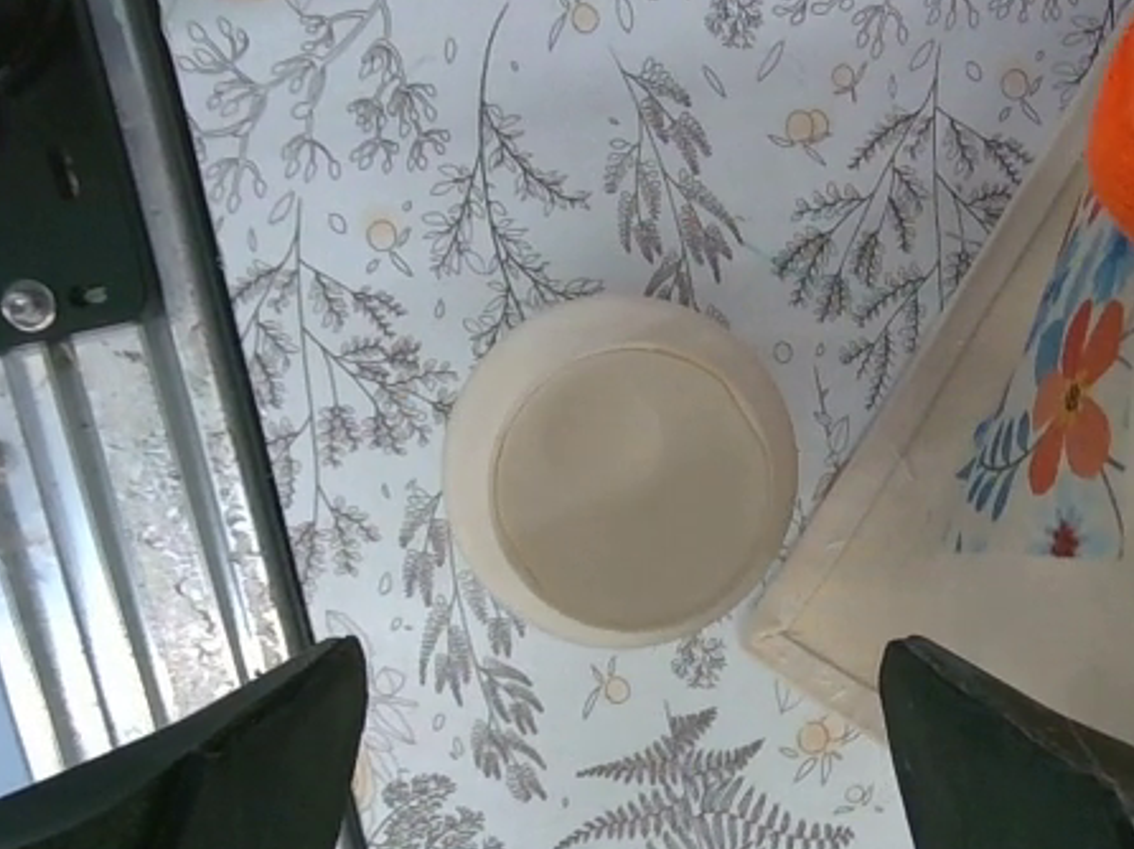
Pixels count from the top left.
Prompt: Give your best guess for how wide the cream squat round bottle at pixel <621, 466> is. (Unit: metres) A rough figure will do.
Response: ~0.06 metres

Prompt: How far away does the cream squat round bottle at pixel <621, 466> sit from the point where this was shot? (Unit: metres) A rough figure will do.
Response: ~0.16 metres

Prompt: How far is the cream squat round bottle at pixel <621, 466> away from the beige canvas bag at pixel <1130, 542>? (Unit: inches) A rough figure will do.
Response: ~3 inches

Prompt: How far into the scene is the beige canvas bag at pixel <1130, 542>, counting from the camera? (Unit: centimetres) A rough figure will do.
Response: ~17 centimetres

